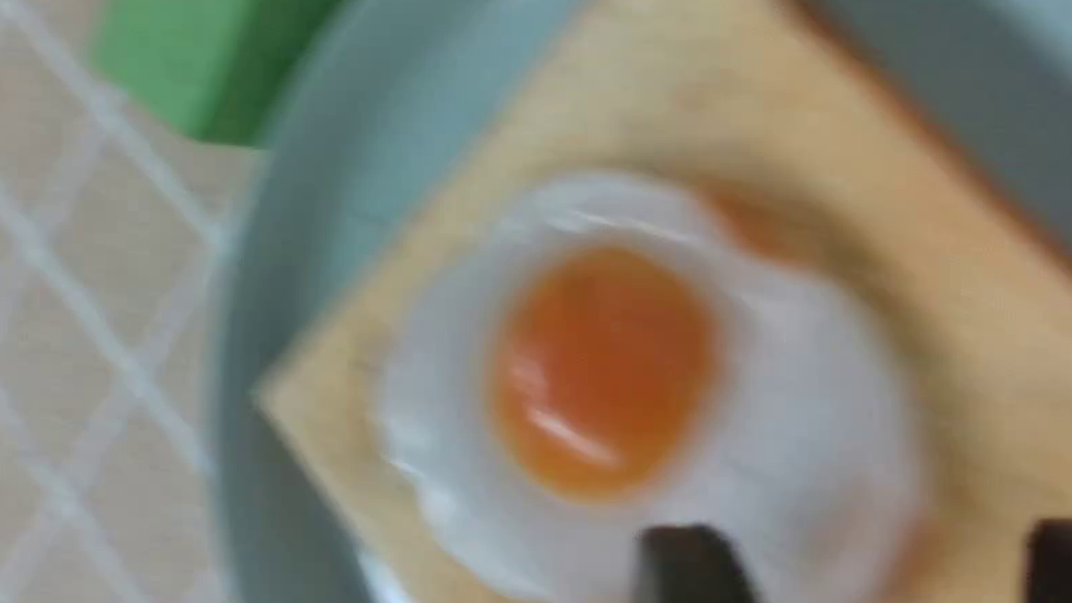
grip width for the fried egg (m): 0.08
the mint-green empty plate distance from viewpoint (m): 0.24
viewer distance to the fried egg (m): 0.18
